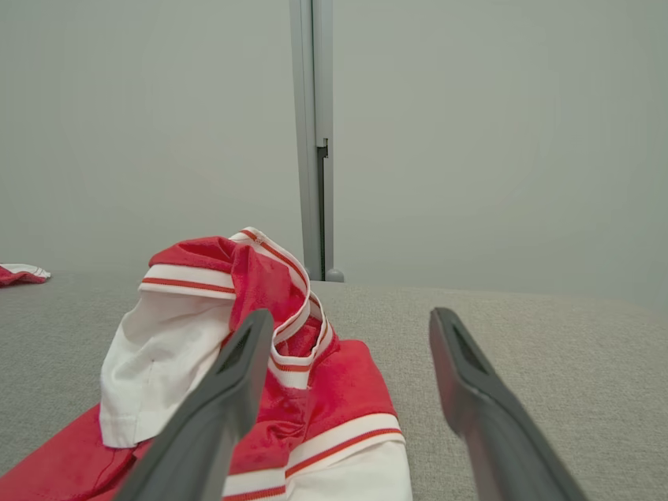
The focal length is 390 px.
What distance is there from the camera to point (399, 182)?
30.23 inches

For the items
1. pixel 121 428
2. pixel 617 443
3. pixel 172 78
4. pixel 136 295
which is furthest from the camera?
pixel 172 78

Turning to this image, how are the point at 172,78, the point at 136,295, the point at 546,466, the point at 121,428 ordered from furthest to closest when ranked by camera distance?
1. the point at 172,78
2. the point at 136,295
3. the point at 121,428
4. the point at 546,466

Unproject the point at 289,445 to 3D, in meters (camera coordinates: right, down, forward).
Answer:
(-0.022, 0.097, 0.186)

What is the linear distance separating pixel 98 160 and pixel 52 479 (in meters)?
0.793

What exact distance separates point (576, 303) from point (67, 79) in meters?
0.963

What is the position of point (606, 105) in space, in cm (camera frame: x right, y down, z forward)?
(46.8, -24.9, 66.8)

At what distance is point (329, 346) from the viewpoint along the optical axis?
0.925 feet

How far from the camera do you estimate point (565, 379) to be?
30.3cm

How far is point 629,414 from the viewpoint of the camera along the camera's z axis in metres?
0.266

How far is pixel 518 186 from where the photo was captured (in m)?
0.737

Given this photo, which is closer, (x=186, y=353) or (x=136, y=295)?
(x=186, y=353)

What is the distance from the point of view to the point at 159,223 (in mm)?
872

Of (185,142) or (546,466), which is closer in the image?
(546,466)

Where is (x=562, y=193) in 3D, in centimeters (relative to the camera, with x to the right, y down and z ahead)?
(43.0, -10.7, 72.9)

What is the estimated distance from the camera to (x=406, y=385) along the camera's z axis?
293mm

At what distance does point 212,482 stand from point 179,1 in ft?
2.747

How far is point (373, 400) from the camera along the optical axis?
23.6 cm

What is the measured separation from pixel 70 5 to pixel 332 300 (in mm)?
756

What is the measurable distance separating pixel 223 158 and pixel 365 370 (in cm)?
64.3

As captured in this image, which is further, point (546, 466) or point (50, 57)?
point (50, 57)

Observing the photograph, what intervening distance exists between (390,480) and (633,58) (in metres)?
0.778

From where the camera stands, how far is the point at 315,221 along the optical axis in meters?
0.827
